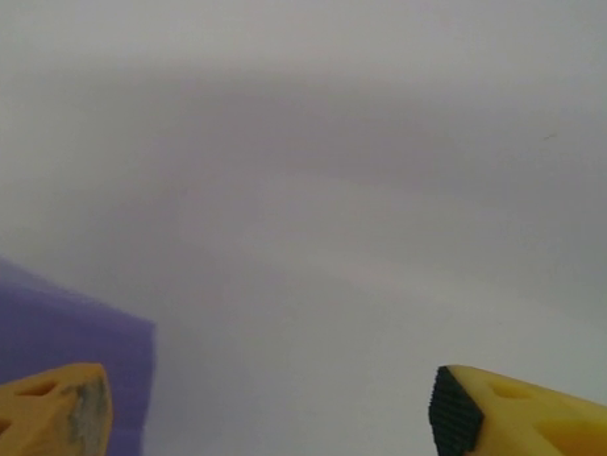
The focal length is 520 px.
Q1. In terms of distance to the camera, which is greater: point (483,258) or point (435,61)? Answer in a sentence.
A1. From the camera's viewpoint, the farther of point (483,258) and point (435,61) is point (435,61).

Q2. What's the depth to point (344,243)? Answer in a sentence.
A2. Point (344,243) has a depth from the camera of 325 mm.

Q3. depth of point (165,102)
Answer in a sentence.
A3. The depth of point (165,102) is 405 mm.

Q4. depth of point (156,253)
Answer in a sentence.
A4. From the look of it, point (156,253) is 354 mm from the camera.

Q5. In this picture, how far from the camera is point (269,413)? Answer in a sentence.
A5. From the viewpoint of this photo, point (269,413) is 297 mm away.

Q6. Camera-to-point (535,339) range? Answer in a sentence.
A6. The camera is separated from point (535,339) by 280 mm.

Q7. In three-dimensional space, how far apart are point (483,258) and point (435,61)? Answer in a sentence.
A7. The distance from point (483,258) to point (435,61) is 146 mm.

